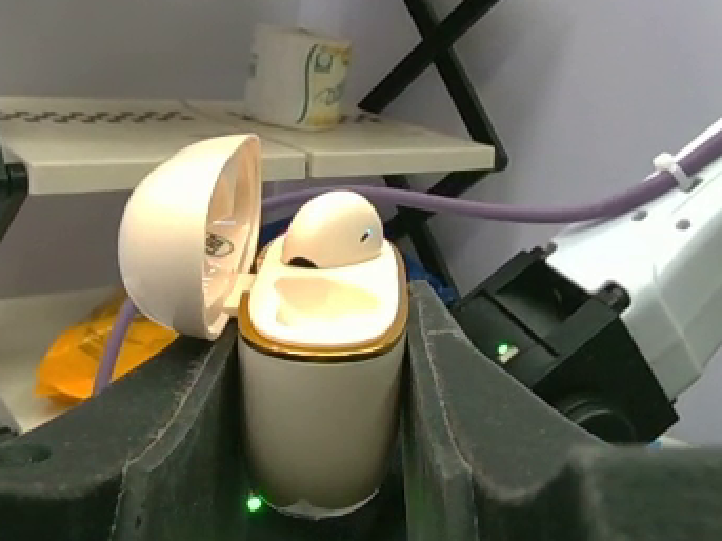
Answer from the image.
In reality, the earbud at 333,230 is 1.5cm wide.
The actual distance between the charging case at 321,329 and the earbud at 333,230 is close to 2.4cm.
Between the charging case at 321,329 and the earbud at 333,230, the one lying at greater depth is the earbud.
